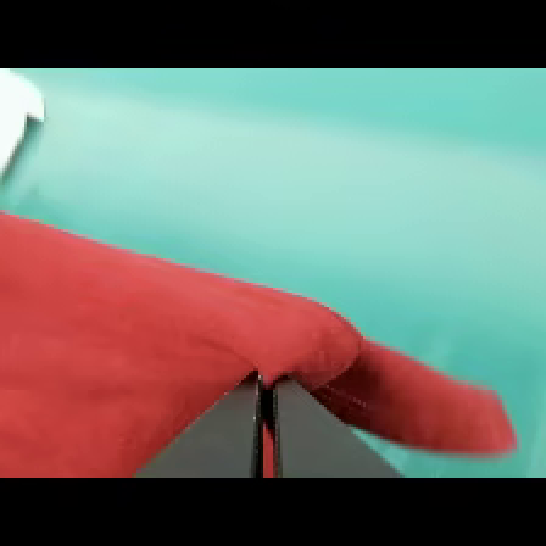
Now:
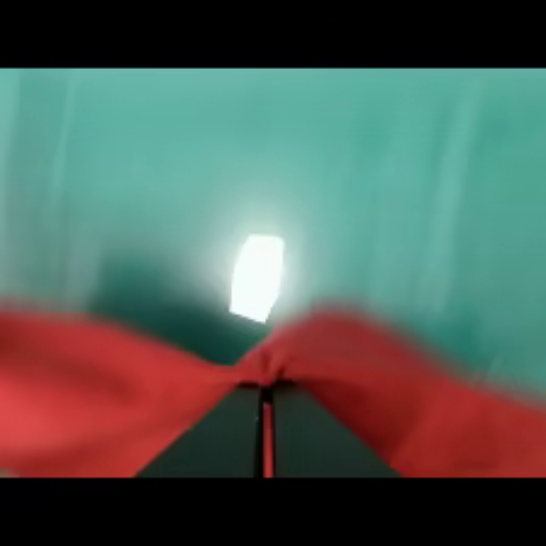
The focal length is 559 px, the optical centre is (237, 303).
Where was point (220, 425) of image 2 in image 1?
on the gripper
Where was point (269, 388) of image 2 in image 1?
on the gripper
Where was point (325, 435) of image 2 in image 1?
on the gripper
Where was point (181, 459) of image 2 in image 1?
on the gripper
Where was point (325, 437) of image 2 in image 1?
on the gripper
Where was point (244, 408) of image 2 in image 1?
on the gripper
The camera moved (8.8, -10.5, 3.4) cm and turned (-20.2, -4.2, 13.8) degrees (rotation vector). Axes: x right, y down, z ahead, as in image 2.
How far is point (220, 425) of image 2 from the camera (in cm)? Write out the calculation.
In image 1: it moves with the camera, so can't triangulate
Depth ≈ 12.6 cm
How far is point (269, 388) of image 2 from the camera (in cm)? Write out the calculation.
In image 1: it moves with the camera, so can't triangulate
Depth ≈ 15.1 cm
